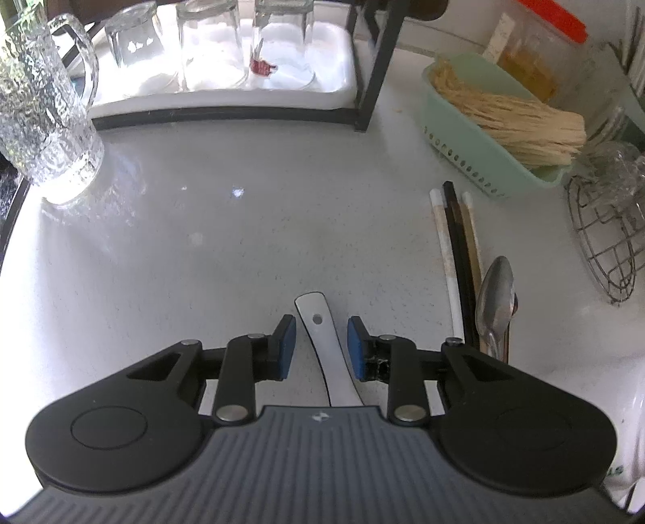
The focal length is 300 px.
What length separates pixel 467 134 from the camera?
0.617 feet

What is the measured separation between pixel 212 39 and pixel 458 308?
0.298 metres

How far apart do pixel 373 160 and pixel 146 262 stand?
0.187 metres

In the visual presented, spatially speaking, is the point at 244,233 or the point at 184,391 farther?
the point at 244,233

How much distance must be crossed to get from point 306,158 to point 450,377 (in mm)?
190

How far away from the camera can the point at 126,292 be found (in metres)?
0.172

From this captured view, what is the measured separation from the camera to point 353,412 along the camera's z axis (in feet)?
0.197

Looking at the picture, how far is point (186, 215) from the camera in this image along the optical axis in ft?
0.644

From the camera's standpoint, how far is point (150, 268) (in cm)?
18.0

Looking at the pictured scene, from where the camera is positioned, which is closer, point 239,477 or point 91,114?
point 239,477

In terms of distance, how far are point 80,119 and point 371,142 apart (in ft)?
0.800

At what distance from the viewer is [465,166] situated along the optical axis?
0.223m

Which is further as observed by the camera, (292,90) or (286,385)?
(292,90)

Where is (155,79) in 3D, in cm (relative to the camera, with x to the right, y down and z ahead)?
(-15.8, -16.5, 21.8)

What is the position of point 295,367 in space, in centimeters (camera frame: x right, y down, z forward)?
(-1.6, 6.7, 17.1)

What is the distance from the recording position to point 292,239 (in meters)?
0.200

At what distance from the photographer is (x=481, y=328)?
0.590 ft

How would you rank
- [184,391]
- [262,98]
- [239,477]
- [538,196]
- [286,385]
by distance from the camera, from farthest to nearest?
[538,196] > [262,98] > [286,385] > [184,391] > [239,477]

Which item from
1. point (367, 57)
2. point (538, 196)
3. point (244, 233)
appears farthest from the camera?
point (367, 57)

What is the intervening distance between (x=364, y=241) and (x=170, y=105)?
198 mm

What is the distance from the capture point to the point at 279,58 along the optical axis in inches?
8.83

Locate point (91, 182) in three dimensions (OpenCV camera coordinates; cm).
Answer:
(-19.5, -6.0, 19.6)

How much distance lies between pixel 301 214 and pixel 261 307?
6.9 cm
